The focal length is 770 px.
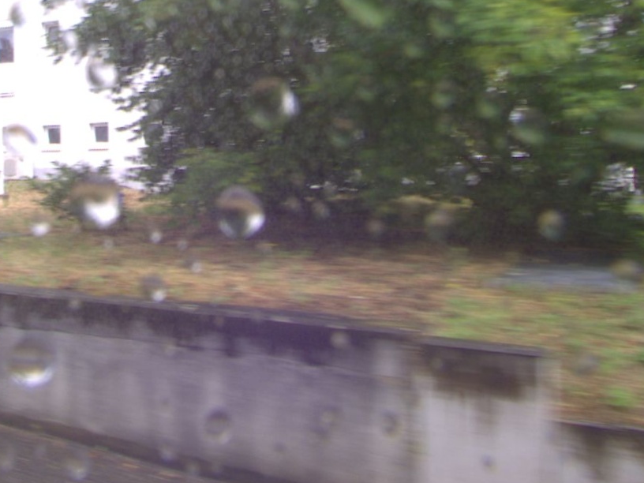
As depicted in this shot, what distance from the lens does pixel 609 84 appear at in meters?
5.36

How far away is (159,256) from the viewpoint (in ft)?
19.8

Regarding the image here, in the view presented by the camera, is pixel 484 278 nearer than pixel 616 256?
Yes

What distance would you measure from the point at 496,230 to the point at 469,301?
3273 mm

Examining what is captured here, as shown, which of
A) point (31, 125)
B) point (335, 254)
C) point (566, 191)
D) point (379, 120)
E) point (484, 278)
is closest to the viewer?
point (484, 278)

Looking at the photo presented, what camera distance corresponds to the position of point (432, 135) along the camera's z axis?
5.74 m

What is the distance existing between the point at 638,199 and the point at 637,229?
252mm

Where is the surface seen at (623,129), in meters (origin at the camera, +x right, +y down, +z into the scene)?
(2.30, -0.86, 6.67)

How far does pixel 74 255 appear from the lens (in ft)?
20.1

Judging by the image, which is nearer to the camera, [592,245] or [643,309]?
[643,309]

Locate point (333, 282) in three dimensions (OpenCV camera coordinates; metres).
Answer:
(0.05, 0.24, 5.02)

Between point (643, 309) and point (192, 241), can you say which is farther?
point (192, 241)

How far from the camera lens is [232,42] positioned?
8007 mm

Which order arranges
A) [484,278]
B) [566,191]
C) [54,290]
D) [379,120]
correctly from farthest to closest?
[566,191], [379,120], [484,278], [54,290]

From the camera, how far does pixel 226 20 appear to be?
5.81 metres

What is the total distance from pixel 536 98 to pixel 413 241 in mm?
2071

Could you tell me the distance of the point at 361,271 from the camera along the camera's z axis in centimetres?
538

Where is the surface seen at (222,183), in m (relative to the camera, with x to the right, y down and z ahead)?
(-0.82, -0.46, 6.38)

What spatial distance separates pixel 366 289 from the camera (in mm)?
4712

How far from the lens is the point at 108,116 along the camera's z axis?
860 inches

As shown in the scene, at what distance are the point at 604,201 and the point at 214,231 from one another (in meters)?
3.55

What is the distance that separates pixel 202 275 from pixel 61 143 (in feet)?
62.2

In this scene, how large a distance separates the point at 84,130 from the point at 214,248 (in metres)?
17.0
